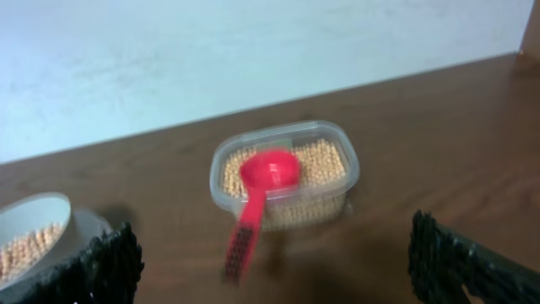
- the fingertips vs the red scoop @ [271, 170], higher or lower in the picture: Lower.
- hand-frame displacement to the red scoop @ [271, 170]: Right by 0.003 m, then down by 0.079 m, then forward by 0.204 m.
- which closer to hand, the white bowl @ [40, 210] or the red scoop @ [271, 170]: The red scoop.
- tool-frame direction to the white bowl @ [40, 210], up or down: Down.
